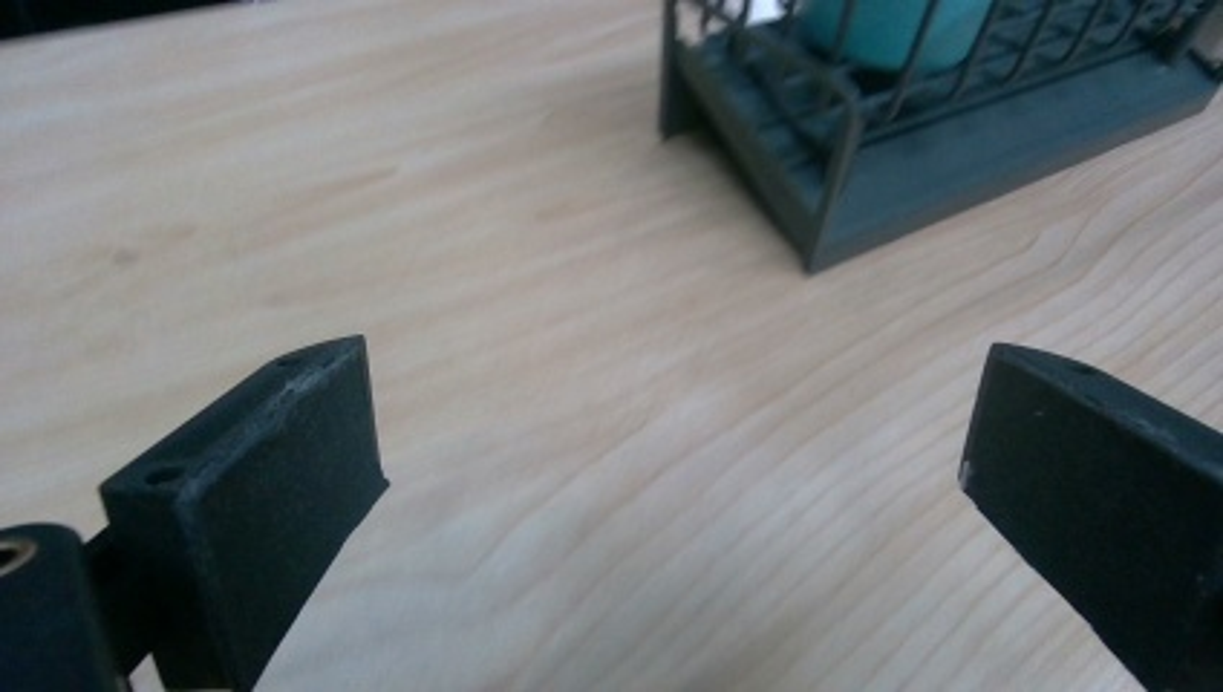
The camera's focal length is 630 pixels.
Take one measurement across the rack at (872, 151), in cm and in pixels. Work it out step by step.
Actual size ~ 19.9 cm
Opposite edges: (664, 135), (1143, 135)
Size in the image = 1143 - 664 = 479 px
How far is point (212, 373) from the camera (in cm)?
17.8
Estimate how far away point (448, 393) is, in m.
0.174
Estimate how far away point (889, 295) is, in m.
0.200
